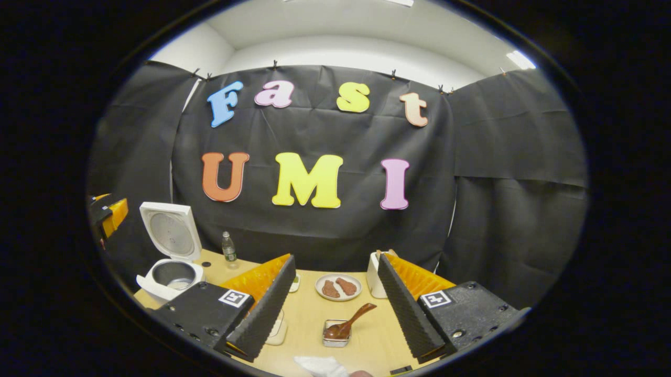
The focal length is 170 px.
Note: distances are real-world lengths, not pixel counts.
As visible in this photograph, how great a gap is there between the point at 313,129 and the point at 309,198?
16.43 inches

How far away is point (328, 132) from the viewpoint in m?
0.852

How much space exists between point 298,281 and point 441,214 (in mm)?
926

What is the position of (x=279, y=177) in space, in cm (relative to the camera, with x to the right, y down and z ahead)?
(-29.6, -8.6, 82.6)

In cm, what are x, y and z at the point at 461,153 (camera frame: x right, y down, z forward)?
(80.6, -28.4, 85.2)

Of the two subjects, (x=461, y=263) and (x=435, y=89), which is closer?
(x=461, y=263)

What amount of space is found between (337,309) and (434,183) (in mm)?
923

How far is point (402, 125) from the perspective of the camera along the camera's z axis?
0.888 meters

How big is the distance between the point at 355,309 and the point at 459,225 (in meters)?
0.820

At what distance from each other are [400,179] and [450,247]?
0.627 metres

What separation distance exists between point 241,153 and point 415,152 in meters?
0.967

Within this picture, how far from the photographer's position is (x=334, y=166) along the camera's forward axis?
2.848 feet

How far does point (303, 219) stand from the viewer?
0.844 m

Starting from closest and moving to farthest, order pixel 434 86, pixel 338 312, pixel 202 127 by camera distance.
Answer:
pixel 338 312
pixel 202 127
pixel 434 86

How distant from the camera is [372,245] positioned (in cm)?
88.7

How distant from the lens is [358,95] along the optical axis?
85.6 centimetres

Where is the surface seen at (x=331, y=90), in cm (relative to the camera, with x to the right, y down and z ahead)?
(-3.3, -68.5, 83.7)

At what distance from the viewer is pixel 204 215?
2.411 feet

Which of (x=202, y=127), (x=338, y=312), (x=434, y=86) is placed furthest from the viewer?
(x=434, y=86)

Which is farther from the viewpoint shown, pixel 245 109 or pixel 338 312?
pixel 245 109

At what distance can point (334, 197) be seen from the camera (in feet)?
2.855

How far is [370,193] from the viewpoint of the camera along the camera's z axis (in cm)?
87.9
